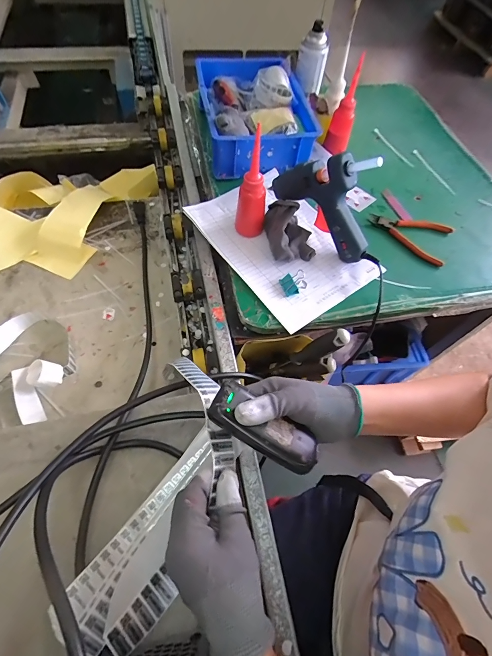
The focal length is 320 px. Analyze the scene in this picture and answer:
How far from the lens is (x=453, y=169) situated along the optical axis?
68.8 centimetres

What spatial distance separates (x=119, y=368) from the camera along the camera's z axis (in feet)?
1.701

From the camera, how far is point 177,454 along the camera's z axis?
1.249 feet

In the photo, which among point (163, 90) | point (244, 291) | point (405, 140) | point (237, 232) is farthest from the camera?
point (163, 90)

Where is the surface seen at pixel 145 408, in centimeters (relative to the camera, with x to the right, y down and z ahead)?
(-13.0, 10.5, 41.4)

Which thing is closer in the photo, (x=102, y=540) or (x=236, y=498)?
(x=236, y=498)

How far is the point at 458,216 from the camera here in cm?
60.9

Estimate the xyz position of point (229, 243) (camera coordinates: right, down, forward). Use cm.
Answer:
(-2.8, -14.3, 53.7)

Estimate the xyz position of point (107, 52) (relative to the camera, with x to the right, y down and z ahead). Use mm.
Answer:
(-505, -1006, 1160)

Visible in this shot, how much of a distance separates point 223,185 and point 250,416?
0.499 m

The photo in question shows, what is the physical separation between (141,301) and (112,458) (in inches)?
11.42

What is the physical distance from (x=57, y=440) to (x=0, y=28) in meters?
1.636

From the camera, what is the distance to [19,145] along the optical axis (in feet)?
2.801

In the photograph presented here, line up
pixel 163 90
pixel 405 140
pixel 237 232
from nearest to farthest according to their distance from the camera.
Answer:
pixel 237 232 → pixel 405 140 → pixel 163 90

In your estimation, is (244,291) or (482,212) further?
(482,212)

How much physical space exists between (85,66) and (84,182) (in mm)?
717

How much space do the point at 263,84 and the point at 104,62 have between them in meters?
0.921

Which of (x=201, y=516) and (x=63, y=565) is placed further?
(x=63, y=565)

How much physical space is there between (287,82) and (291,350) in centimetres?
57.1

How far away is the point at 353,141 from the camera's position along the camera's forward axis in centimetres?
75.4

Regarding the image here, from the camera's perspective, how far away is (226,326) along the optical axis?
471 millimetres

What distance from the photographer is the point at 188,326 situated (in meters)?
0.527

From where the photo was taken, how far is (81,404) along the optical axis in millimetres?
480
